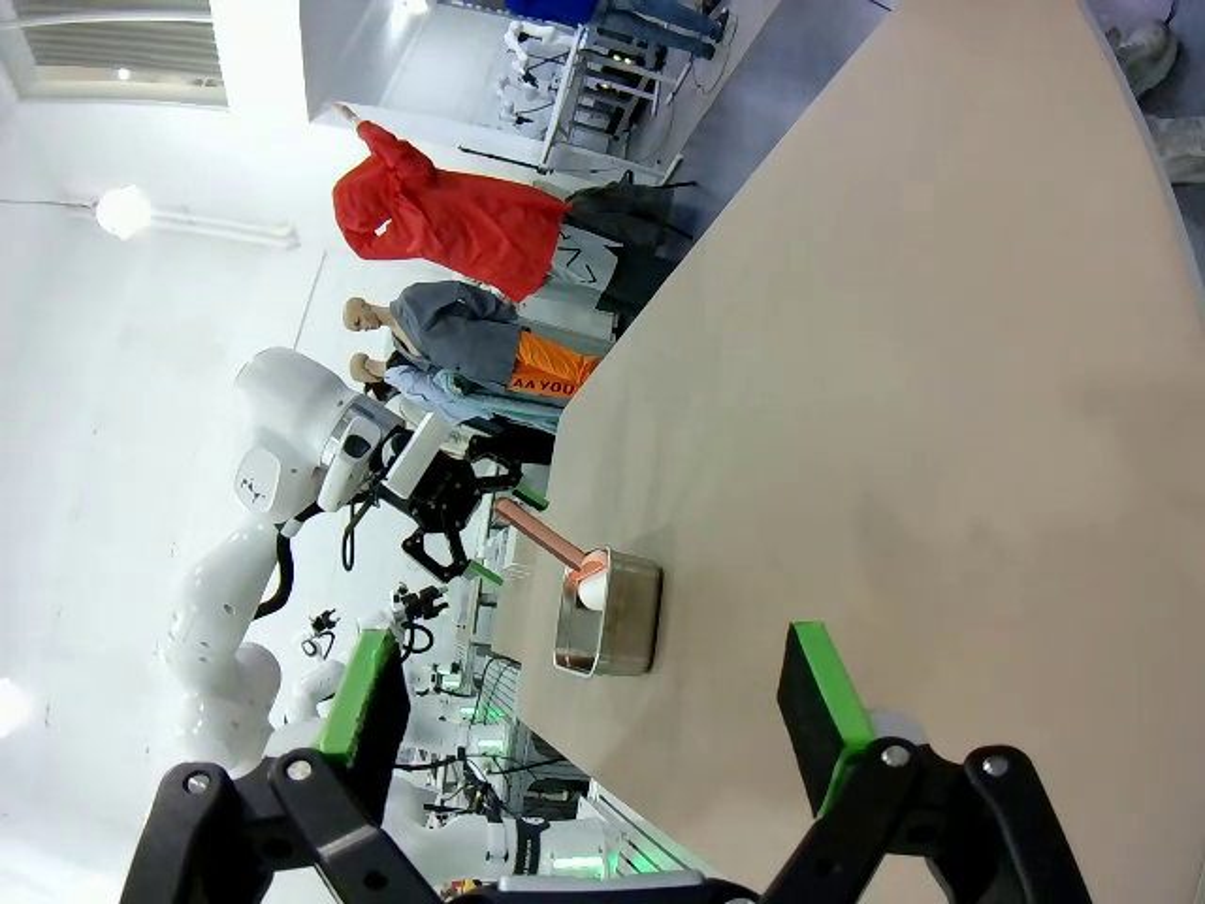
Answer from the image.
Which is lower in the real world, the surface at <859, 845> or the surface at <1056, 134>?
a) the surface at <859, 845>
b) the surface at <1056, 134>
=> b) the surface at <1056, 134>
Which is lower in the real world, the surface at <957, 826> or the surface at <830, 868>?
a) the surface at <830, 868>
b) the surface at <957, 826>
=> b) the surface at <957, 826>
